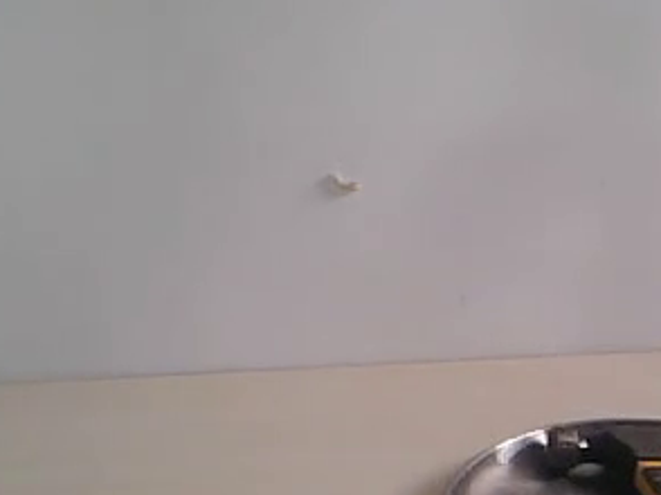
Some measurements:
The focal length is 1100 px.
In this image, the depth of the spot at pixel (536, 293) is roughly 757 mm.
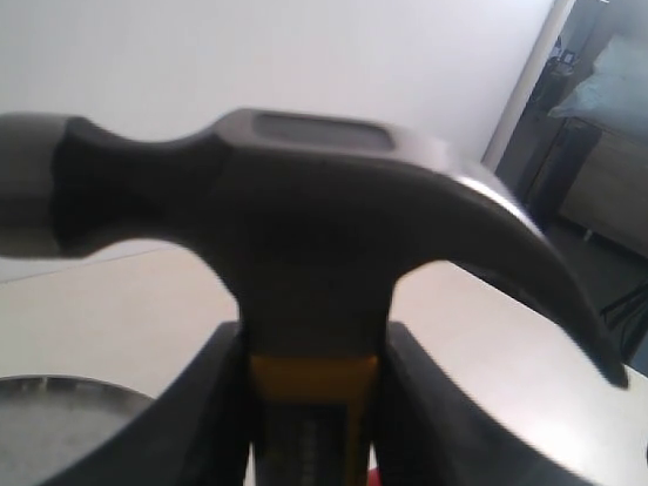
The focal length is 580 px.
In this image, the depth of the spot at pixel (338, 33) is roughly 770 mm.
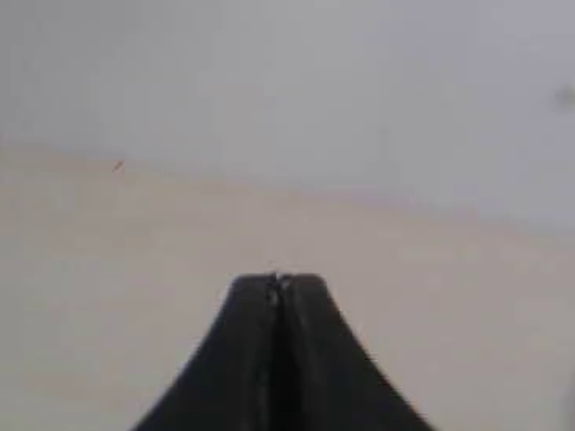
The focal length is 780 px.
In this image, the depth of the spot at pixel (16, 378) is roughly 455 mm.
